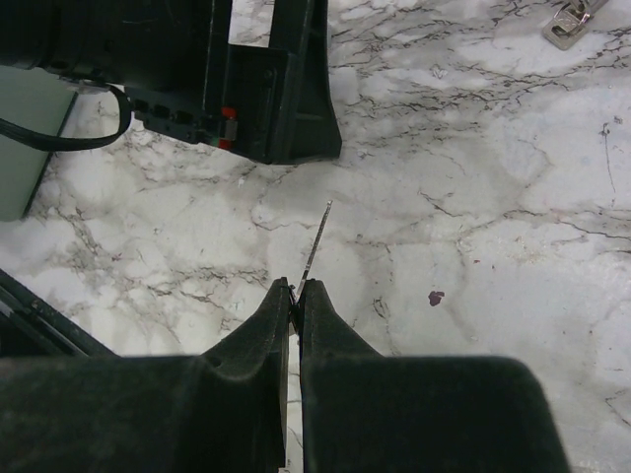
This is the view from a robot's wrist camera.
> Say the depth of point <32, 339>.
16 in
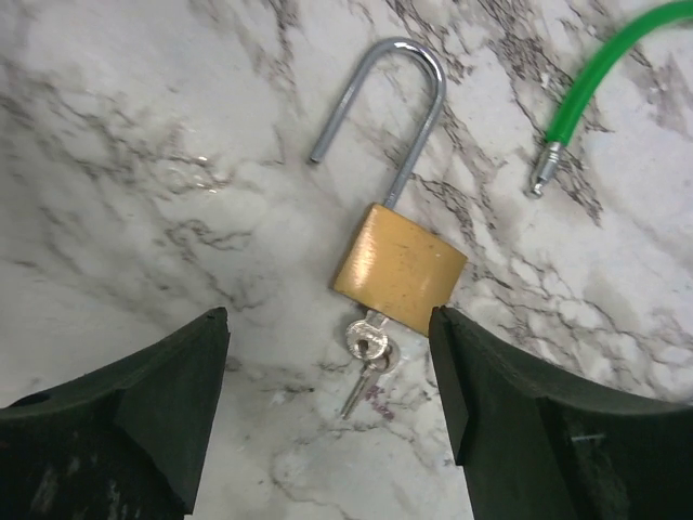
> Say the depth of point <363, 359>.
8 in
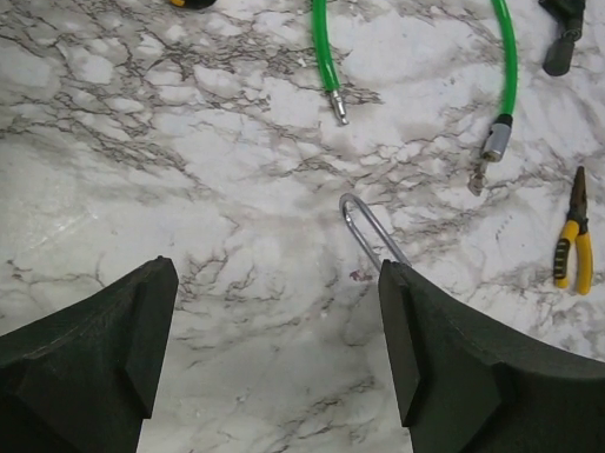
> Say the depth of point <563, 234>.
22 in
